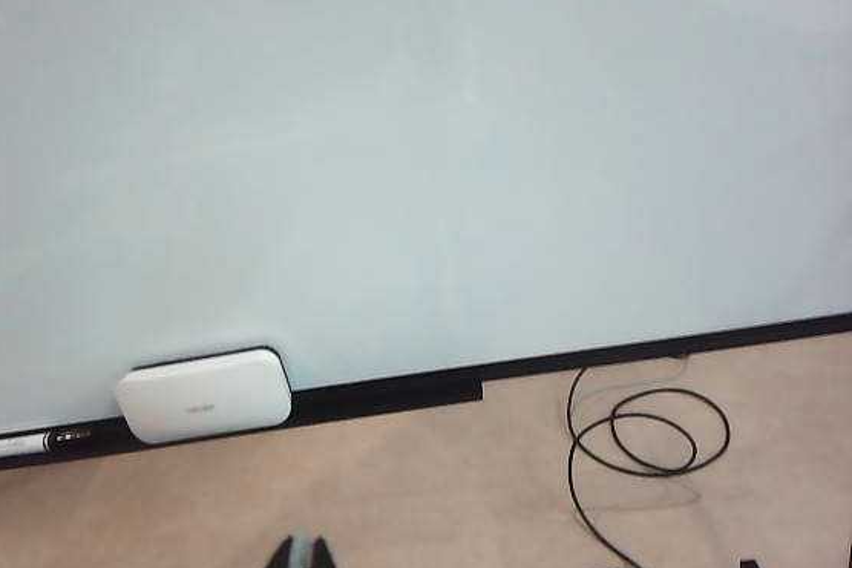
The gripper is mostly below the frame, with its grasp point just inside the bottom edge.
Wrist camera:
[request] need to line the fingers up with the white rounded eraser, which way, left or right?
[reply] Left
